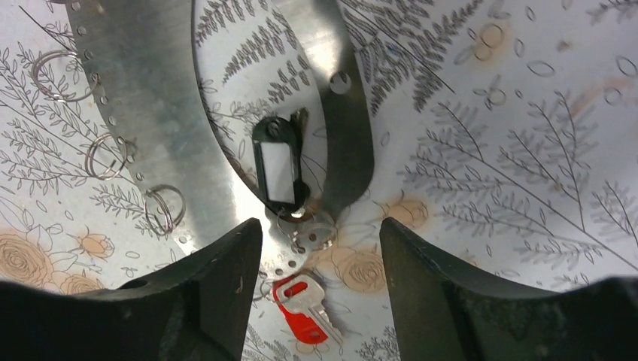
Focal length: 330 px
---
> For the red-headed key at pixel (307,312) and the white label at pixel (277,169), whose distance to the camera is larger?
The red-headed key
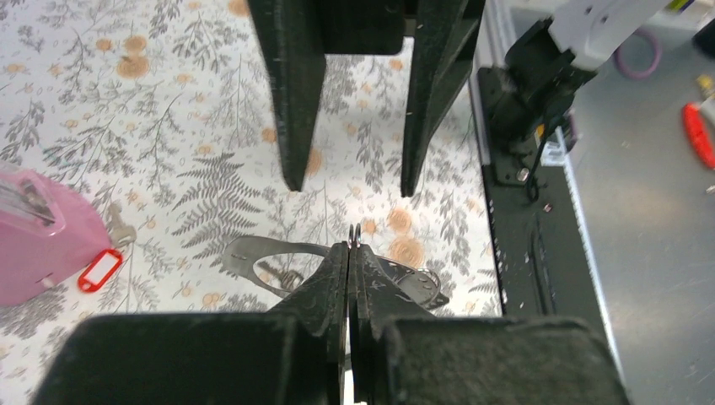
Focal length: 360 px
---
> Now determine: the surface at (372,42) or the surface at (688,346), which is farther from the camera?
The surface at (688,346)
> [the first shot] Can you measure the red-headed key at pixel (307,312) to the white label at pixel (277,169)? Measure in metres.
0.086 meters
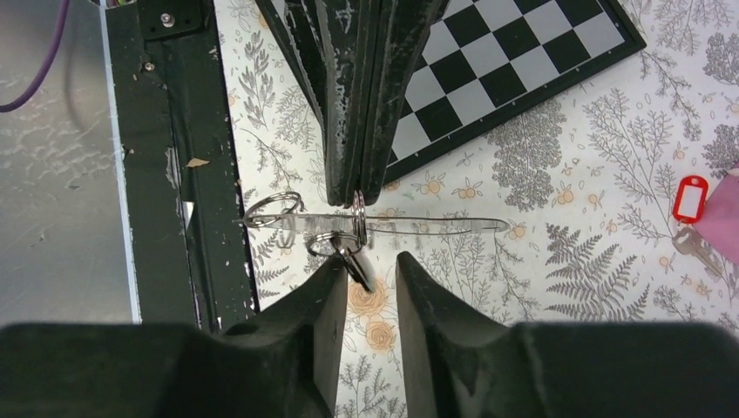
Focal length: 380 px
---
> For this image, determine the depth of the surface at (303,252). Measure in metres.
0.383 meters
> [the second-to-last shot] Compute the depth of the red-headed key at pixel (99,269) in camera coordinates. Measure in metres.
0.371 meters
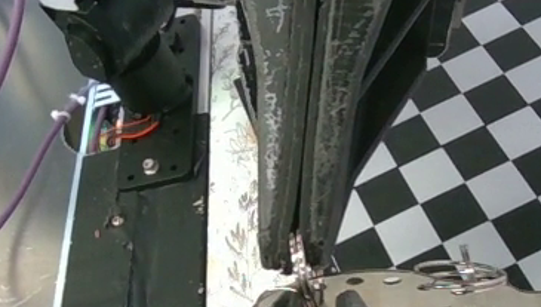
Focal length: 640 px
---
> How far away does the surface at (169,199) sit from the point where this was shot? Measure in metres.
0.546 meters
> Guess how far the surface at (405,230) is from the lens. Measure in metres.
0.437 meters
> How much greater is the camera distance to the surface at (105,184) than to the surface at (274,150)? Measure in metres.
0.441 meters
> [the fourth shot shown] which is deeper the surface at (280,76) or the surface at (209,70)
The surface at (209,70)
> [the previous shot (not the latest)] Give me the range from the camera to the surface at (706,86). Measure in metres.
0.374 meters
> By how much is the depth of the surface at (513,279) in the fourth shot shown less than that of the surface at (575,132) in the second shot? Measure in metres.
0.136 meters
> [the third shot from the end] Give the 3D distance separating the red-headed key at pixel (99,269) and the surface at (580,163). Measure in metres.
0.611 meters
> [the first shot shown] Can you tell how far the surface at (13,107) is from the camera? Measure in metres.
0.157 meters
